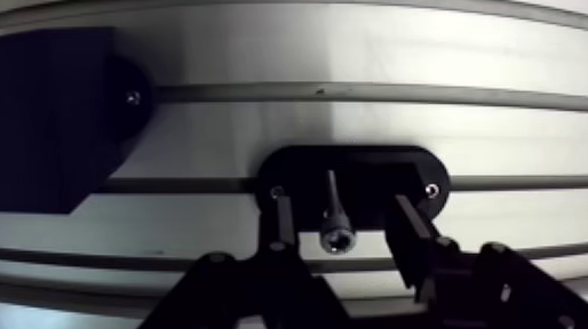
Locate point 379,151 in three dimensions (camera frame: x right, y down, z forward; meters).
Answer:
(0.044, -0.007, 0.225)

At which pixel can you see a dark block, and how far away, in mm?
(23, 112), 146 mm

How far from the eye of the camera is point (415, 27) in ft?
0.69

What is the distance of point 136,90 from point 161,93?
0.02 metres

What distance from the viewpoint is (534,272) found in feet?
0.39

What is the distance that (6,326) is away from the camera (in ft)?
0.81

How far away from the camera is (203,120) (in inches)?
8.73

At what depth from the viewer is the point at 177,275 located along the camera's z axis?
25.0cm

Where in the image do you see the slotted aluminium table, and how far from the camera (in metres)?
(468,54), 0.215 metres

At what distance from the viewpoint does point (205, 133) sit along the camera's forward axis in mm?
224

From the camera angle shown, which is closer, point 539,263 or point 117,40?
point 117,40

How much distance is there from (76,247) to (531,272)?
24.1cm

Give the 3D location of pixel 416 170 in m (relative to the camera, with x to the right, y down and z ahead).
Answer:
(0.064, 0.003, 0.221)

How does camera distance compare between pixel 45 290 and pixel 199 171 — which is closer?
pixel 199 171

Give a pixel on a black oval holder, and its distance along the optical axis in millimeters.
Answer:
(402, 169), 221 millimeters

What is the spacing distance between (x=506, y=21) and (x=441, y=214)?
0.12 m

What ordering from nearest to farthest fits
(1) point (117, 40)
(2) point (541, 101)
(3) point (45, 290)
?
1. (1) point (117, 40)
2. (2) point (541, 101)
3. (3) point (45, 290)

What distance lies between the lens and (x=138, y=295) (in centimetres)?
25.4

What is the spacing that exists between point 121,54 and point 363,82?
12.4 cm

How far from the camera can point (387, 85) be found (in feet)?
0.72
